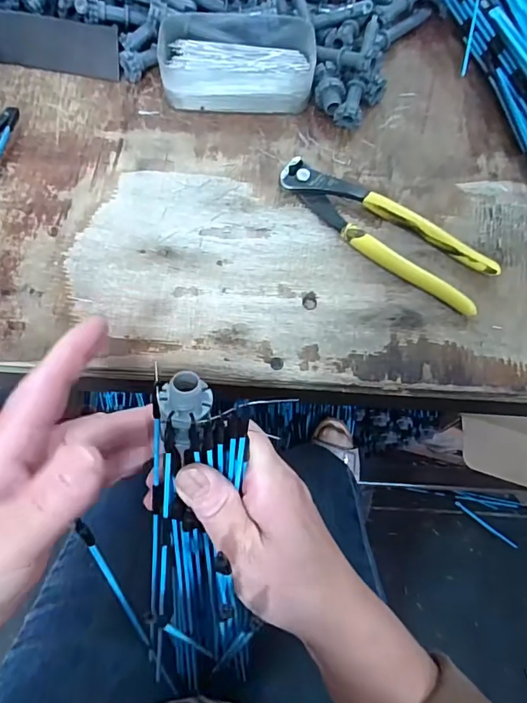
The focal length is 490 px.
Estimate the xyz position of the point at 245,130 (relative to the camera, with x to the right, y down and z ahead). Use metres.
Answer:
(-0.014, -0.176, 0.389)

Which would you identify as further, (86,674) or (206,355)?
(86,674)

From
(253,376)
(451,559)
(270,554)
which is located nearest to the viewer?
(270,554)

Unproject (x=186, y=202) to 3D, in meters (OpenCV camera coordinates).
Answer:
(-0.057, -0.110, 0.359)

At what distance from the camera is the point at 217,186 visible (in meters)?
0.366

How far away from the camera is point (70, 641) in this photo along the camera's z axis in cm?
37.4

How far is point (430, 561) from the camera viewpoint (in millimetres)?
1002

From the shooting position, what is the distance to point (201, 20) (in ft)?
1.289

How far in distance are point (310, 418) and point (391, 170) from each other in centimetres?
55.4

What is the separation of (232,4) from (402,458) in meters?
0.930

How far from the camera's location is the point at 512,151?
1.291 ft

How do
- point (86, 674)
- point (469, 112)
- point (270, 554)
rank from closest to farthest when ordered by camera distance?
point (270, 554) → point (86, 674) → point (469, 112)

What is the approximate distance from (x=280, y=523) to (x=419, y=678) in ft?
0.321

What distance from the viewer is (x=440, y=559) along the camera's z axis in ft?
3.298

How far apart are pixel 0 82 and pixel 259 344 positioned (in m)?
0.309

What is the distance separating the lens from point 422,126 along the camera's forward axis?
401 millimetres

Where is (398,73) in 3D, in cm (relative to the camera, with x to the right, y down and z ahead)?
(11.7, -24.1, 42.3)

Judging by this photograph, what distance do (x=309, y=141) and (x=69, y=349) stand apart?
269 millimetres

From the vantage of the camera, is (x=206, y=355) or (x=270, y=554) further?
(x=206, y=355)

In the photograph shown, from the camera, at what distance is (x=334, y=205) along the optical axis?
1.202 feet

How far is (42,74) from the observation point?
40.2cm

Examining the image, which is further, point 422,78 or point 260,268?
point 422,78

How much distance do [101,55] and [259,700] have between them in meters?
0.522
